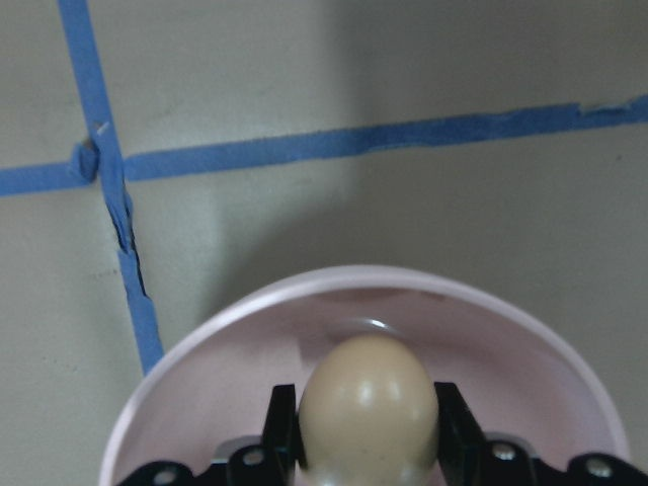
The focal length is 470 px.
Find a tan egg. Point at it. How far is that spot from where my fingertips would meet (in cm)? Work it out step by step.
Where the fingertips would meet: pixel (362, 412), depth ≈ 16.0 cm
Tan egg: pixel (368, 407), depth ≈ 12.9 cm
Ahead = object depth - fingertip depth = 12.9 - 16.0 = -3.1 cm
Right of the fingertips ≈ -0.1 cm
Down from the fingertips ≈ -1.3 cm
Straight-line distance = sqrt(ahead^2 + right^2 + down^2) = sqrt((-3.1)^2 + (-0.1)^2 + (-1.3)^2) = 3.4 cm
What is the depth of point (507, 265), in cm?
18.1
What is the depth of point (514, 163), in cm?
17.2
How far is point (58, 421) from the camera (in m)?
0.191
